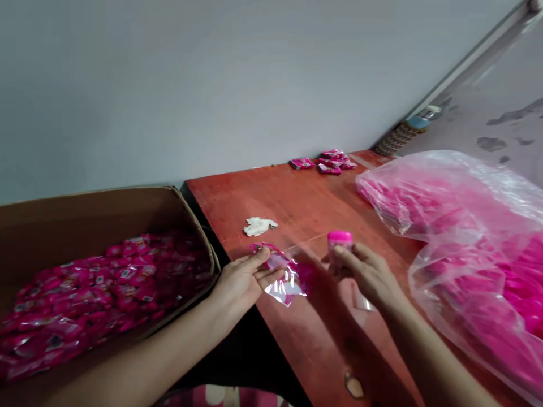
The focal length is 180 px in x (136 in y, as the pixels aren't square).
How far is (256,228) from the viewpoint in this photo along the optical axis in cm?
37.7

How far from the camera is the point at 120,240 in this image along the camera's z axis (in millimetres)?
575

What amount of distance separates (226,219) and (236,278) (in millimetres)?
184

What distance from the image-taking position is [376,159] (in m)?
0.75

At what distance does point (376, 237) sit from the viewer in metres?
0.44

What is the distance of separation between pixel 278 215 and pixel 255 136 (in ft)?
3.01

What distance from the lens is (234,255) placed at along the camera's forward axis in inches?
13.13

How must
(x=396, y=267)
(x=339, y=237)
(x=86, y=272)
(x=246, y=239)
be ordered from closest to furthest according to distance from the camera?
(x=339, y=237) < (x=246, y=239) < (x=396, y=267) < (x=86, y=272)

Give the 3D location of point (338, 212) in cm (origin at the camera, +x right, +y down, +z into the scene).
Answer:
(17.7, 3.3, 48.0)

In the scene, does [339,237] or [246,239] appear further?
[246,239]

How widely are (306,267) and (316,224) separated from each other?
5.44 inches

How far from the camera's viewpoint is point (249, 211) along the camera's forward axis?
422 mm

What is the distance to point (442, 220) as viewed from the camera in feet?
1.44

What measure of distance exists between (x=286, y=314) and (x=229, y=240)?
7.40 inches

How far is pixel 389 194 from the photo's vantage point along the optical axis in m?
0.50

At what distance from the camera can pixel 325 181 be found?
0.57 metres

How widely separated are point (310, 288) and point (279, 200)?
26.1 cm

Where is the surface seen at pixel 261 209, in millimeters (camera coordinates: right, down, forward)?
(-25, 21, 432)

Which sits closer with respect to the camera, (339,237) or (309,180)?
(339,237)

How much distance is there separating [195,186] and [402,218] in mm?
536

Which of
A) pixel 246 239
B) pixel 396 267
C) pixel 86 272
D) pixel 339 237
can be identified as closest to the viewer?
pixel 339 237

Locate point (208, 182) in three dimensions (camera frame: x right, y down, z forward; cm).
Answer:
(-16.8, -7.3, 46.0)
